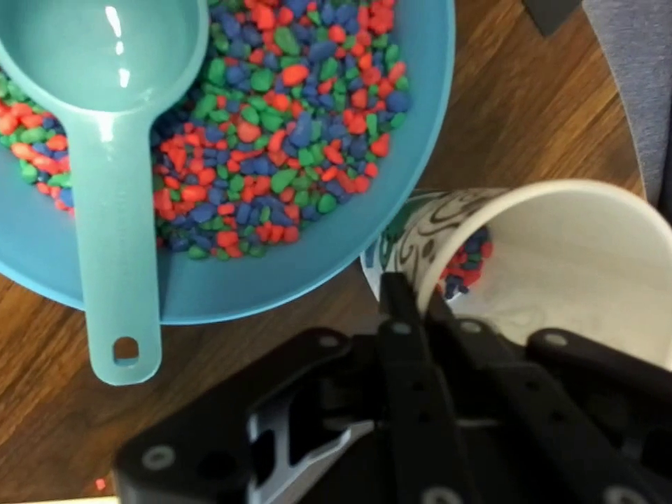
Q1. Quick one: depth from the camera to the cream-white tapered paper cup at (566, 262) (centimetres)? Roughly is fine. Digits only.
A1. 19

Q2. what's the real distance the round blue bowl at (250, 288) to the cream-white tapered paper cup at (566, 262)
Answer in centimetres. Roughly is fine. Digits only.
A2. 12

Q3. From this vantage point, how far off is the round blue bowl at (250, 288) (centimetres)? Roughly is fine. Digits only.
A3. 19

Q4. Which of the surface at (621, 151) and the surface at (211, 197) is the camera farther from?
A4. surface at (621, 151)

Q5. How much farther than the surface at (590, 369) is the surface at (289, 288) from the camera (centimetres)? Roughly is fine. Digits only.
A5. 7

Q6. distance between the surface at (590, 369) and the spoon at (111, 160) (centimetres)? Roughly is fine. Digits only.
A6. 14

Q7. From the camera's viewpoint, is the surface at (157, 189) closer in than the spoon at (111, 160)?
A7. Nope

